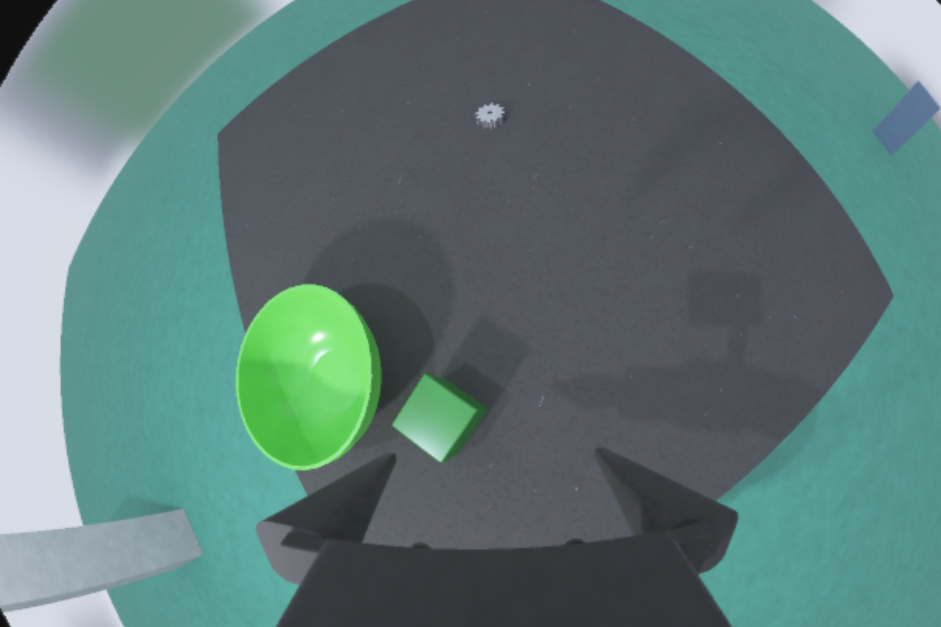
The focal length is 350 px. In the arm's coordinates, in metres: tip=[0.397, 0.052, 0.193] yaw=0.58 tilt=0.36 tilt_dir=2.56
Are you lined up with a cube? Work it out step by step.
Cube: pixel (438, 418)
Going straight down, the gripper lands at: (521, 430)
Offset right in the picture ≈ -0.056 m
Offset up in the picture ≈ 0.014 m
Picture right, in the arm's axes = (cos(yaw), sin(yaw)) = (cos(0.58), sin(0.58)) = (0.836, 0.548)
Picture up, in the arm's axes = (-sin(yaw), cos(yaw)) = (-0.548, 0.836)
Move = offset right · picture right + offset up · picture up = -0.056 · (0.836, 0.548) + 0.014 · (-0.548, 0.836) = (-0.054, -0.019) m
Target = tip + move = (0.397, 0.052) + (-0.054, -0.019) = (0.343, 0.033) m
Distance to move = √((-0.054)² + (-0.019)²) = 0.057 m
Lined up (within 0.02 m)? 0.057 ≥ 0.02, so no
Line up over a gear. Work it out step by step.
Gear: pixel (491, 117)
Going straight down, the gripper lands at: (521, 430)
Offset right in the picture ≈ -0.015 m
Offset up in the picture ≈ 0.324 m
Picture right, in the arm's axes = (cos(yaw), sin(yaw)) = (cos(0.58), sin(0.58)) = (0.836, 0.548)
Picture up, in the arm's axes = (-sin(yaw), cos(yaw)) = (-0.548, 0.836)
Move = offset right · picture right + offset up · picture up = -0.015 · (0.836, 0.548) + 0.324 · (-0.548, 0.836) = (-0.190, 0.263) m
Target = tip + move = (0.397, 0.052) + (-0.190, 0.263) = (0.207, 0.315) m
Distance to move = √((-0.190)² + 0.263²) = 0.324 m
Lined up before moving (within 0.02 m)? 0.324 ≥ 0.02, so no
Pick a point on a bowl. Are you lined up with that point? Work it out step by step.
Bowl: pixel (308, 377)
Going straight down, the gripper lands at: (521, 430)
Offset right in the picture ≈ -0.209 m
Offset up in the picture ≈ 0.050 m
Picture right, in the arm's axes = (cos(yaw), sin(yaw)) = (cos(0.58), sin(0.58)) = (0.836, 0.548)
Picture up, in the arm's axes = (-sin(yaw), cos(yaw)) = (-0.548, 0.836)
Move = offset right · picture right + offset up · picture up = -0.209 · (0.836, 0.548) + 0.050 · (-0.548, 0.836) = (-0.202, -0.073) m
Target = tip + move = (0.397, 0.052) + (-0.202, -0.073) = (0.195, -0.021) m
Distance to move = √((-0.202)² + (-0.073)²) = 0.215 m
Lined up (within 0.02 m)? 0.215 ≥ 0.02, so no
